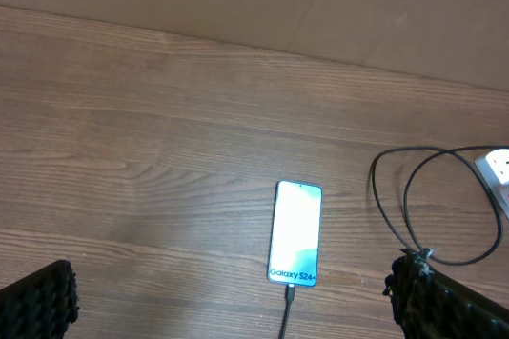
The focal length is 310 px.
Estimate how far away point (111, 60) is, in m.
0.539
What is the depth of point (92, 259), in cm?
44.9
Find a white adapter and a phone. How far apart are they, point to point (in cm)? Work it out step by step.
White adapter: pixel (500, 168), depth: about 53.0 cm
Phone: pixel (296, 216), depth: about 49.3 cm
Gap across the image: about 37.1 cm
Depth gap = 53.0 - 49.3 = 3.7 cm
Straight-line distance = sqrt(gap across the image^2 + depth gap^2) = sqrt(37.1^2 + 3.7^2) = 37.3 cm
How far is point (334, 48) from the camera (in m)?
0.563
